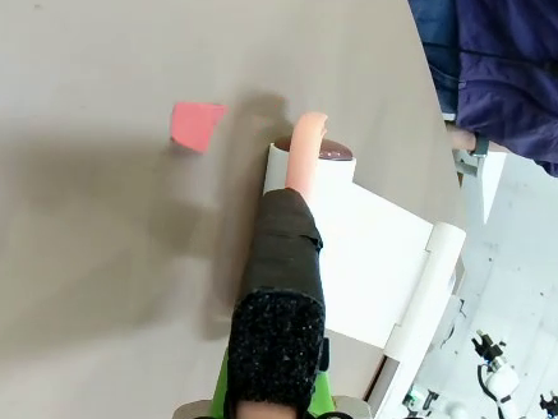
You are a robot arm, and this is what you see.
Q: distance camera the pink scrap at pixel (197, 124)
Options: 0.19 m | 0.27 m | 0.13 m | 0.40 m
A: 0.19 m
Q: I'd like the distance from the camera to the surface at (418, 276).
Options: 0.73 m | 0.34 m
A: 0.34 m
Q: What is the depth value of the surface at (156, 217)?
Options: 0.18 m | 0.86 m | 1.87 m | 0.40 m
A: 0.18 m
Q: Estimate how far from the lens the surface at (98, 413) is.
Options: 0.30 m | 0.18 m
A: 0.18 m
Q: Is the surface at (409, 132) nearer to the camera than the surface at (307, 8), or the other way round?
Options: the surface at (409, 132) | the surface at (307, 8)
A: the surface at (307, 8)
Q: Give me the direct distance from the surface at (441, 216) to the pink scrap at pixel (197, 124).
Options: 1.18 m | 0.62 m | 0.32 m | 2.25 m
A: 0.62 m
